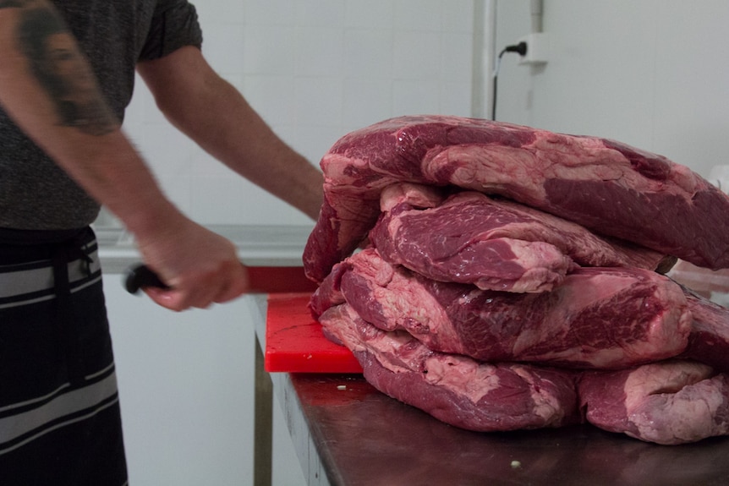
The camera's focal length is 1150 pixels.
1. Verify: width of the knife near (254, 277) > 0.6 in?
yes
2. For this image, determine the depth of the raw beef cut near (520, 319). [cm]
127.3 cm
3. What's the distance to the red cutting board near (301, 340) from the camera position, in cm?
148.9 cm
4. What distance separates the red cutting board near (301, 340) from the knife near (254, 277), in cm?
11.8 cm
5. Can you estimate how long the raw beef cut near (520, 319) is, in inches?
16.4 in
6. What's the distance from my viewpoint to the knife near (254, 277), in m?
1.545 m
